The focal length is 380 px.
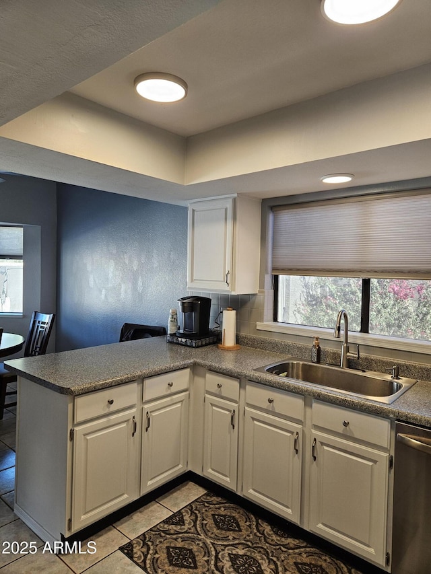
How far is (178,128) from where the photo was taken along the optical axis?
2312 mm

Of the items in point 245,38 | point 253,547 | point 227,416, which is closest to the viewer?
point 245,38

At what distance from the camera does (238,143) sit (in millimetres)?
2180

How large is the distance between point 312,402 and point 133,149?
1.73 metres

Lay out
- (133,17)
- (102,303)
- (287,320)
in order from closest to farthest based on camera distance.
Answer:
(133,17) < (287,320) < (102,303)

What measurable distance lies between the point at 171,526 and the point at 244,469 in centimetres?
52

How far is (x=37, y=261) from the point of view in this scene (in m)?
5.10

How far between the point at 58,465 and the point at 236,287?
5.08ft

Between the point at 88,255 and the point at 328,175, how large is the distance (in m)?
3.36

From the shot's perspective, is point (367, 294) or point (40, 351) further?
point (40, 351)

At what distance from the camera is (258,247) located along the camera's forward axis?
2.95m

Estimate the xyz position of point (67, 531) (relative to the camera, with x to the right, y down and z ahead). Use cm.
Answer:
(-75, 124, 191)

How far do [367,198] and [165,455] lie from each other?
82.3 inches

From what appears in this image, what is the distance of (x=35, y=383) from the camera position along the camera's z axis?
2.06m

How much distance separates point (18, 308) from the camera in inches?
203

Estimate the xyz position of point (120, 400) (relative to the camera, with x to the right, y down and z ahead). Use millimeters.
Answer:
(-530, 630, 2104)

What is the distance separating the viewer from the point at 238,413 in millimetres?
2336

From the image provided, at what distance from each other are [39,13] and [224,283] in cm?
208

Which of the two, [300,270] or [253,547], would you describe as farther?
[300,270]

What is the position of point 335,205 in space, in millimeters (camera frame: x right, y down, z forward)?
(815, -556, 2576)

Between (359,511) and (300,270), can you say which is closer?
(359,511)

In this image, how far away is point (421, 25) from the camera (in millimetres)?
1319

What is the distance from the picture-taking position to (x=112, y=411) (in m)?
2.08
